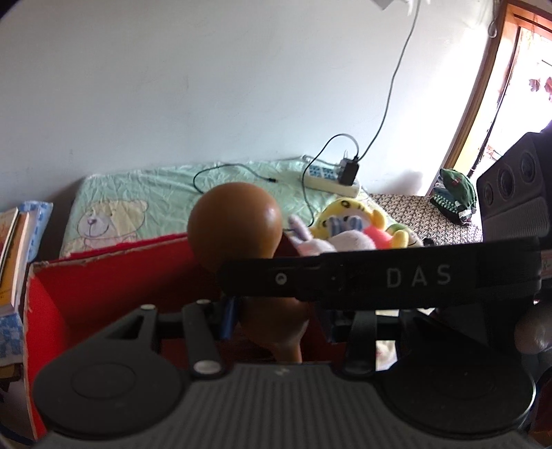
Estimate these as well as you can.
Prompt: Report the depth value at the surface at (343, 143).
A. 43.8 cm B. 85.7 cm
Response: B

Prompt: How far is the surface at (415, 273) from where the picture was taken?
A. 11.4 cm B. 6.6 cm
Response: B

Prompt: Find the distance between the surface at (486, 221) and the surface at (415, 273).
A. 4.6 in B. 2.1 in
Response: A

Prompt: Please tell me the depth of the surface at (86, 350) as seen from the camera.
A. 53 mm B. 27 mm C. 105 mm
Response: A

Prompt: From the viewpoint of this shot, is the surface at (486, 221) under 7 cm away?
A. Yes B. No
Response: B

